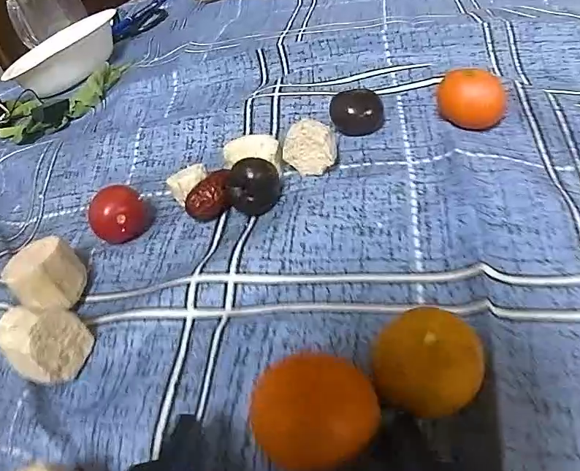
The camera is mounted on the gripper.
depth of pixel (576, 177)
Measure in cm. Round it.
17
what depth is pixel (424, 130) at
Measure in cm. Round it.
22
is the camera less than 9 cm away from pixel (413, 192)
Return a boolean.
False
Give the depth of pixel (158, 445) relative to the camera. Measure in cm. Round it.
13
What's the range from the camera to pixel (380, 302)? Measure in cm. Round it.
15
Check whether the distance from the camera to pixel (571, 234) is below 8 cm. Return a boolean.
False
Please tell me the depth of pixel (138, 299) as seen from the camera. Measure in cm. Round it.
18
